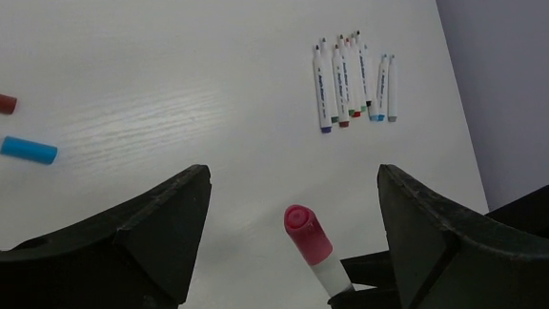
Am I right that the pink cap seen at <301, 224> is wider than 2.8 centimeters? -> no
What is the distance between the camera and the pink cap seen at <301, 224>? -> Its depth is about 13.9 centimeters.
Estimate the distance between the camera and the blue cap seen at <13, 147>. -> 24.2 centimeters or so.
